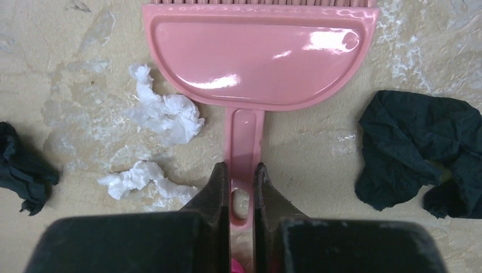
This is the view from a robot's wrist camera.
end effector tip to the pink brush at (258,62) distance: 0.070m
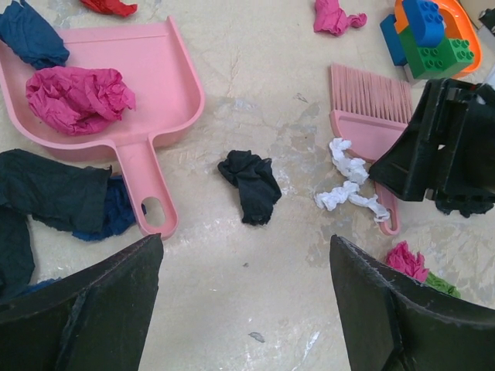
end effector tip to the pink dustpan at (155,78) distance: 0.212m
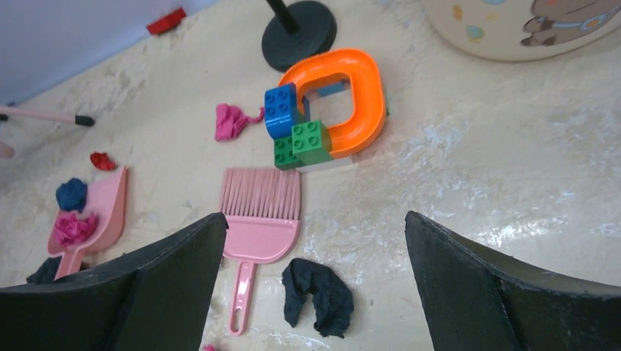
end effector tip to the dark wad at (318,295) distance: 0.185m
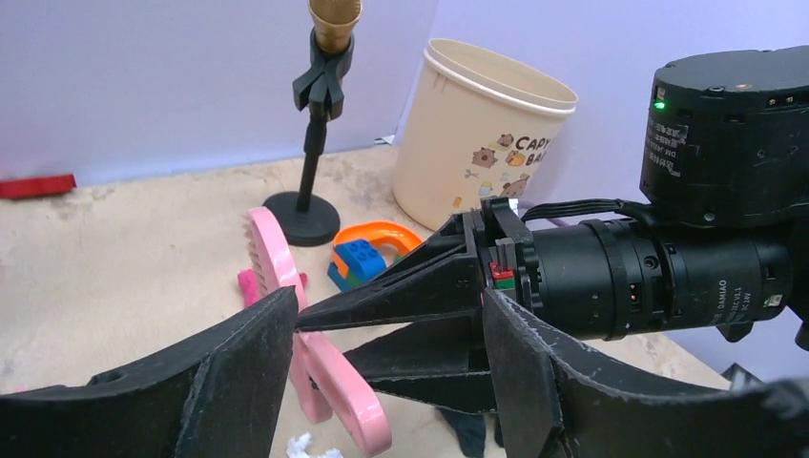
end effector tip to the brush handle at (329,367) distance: 0.033m
